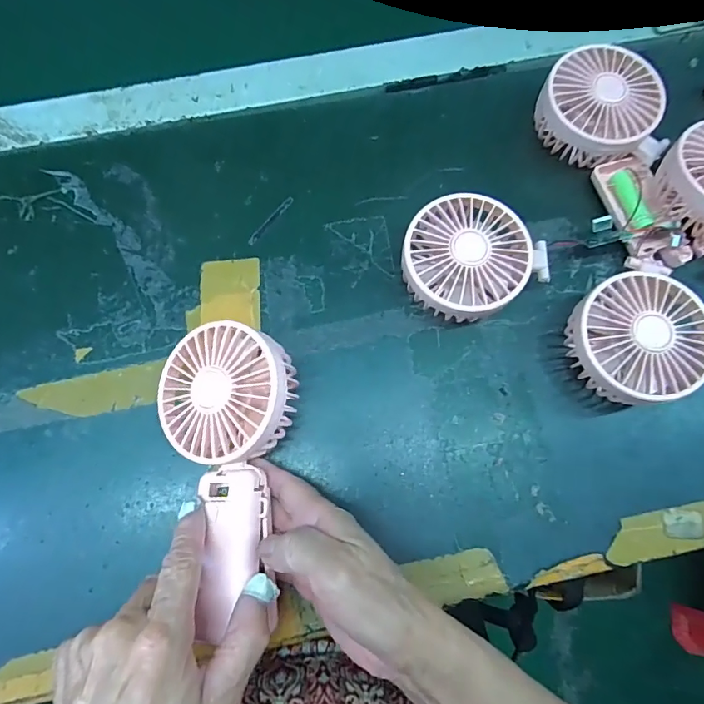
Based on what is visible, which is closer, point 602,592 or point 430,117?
point 430,117

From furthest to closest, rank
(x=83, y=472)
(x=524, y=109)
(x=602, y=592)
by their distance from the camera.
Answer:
1. (x=602, y=592)
2. (x=524, y=109)
3. (x=83, y=472)

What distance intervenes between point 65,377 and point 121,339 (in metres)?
0.047

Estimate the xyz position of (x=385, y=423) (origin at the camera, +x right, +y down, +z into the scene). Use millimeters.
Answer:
(24, 50, 330)

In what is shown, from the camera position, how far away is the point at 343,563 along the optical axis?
222mm

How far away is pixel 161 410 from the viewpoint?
11.70 inches

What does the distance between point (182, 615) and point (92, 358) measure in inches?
7.98

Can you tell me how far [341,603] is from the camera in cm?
21.8

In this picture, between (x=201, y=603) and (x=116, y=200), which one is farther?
(x=116, y=200)

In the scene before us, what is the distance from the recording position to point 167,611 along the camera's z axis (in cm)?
21.3

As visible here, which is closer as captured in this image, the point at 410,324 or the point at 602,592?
the point at 410,324

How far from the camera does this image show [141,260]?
359 millimetres

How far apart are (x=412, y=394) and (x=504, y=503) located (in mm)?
96

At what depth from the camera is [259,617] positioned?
0.782 feet

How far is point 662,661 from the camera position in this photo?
1005 millimetres

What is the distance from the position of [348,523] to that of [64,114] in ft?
1.289

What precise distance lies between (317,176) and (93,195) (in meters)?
0.180

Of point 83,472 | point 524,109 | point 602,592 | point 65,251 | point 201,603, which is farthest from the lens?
point 602,592

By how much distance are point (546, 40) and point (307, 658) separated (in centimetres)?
54.3

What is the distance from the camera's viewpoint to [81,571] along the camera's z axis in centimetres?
30.6

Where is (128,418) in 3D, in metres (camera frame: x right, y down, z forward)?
(-0.158, 0.047, 0.329)

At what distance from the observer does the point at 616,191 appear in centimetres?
36.6

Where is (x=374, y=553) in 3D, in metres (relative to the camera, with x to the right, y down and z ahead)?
(0.012, 0.102, 0.236)
